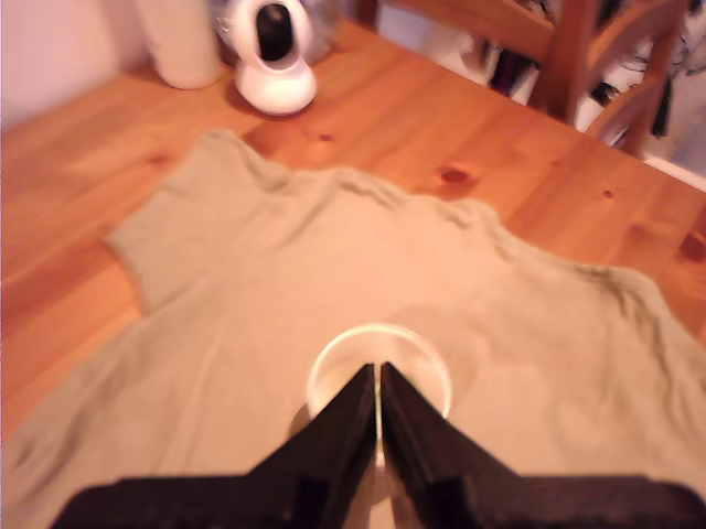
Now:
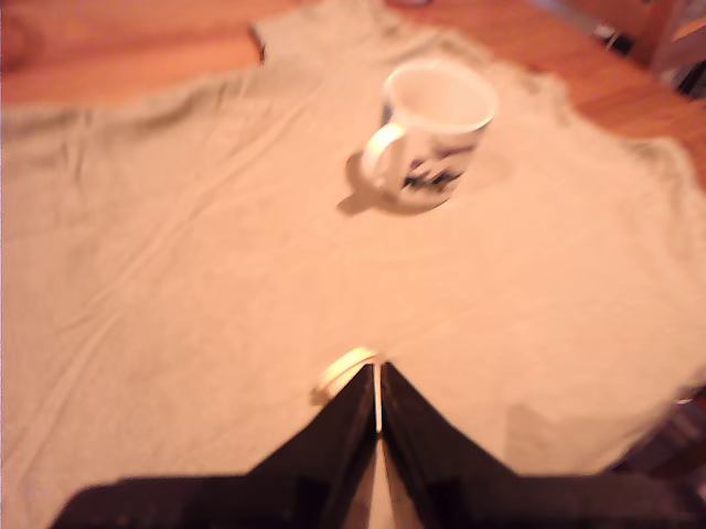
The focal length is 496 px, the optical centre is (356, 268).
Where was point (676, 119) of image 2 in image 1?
[618, 193]
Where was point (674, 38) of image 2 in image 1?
[586, 68]
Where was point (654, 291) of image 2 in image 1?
hidden
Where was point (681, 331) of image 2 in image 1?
out of view
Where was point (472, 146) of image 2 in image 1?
hidden
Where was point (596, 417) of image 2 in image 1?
out of view
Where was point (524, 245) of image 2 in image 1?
hidden
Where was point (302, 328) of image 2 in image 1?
out of view
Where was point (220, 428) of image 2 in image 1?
out of view
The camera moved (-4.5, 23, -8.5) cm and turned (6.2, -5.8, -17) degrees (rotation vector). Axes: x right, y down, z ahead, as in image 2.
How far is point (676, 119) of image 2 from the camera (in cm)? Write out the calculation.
Same point in image 1: (618, 193)
Lens distortion: small
Without the rotation = (618, 193) rotated by (-6.2, 5.8, 17) degrees = (688, 336)
Shift in y = 336 - 119 = 217 px
Pixels from centre = 336 - 268 = 68 px
Depth = (focal length × move down - pixels from centre × move ahead) / shift = (496 × 23 - 68 × (-8.5)) / 217 = (11408 - (-578)) / 217 = 11986 / 217 = 55.2 cm
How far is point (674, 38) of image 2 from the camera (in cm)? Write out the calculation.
Same point in image 1: (586, 68)
Lens distortion: small
Without the rotation = (586, 68) rotated by (-6.2, 5.8, 17) degrees = (685, 202)
Shift in y = 202 - 38 = 164 px
Pixels from centre = 202 - 268 = -66 px
Depth = (focal length × move down - pixels from centre × move ahead) / shift = (496 × 23 - (-66) × (-8.5)) / 164 = (11408 - 561) / 164 = 10847 / 164 = 66.1 cm
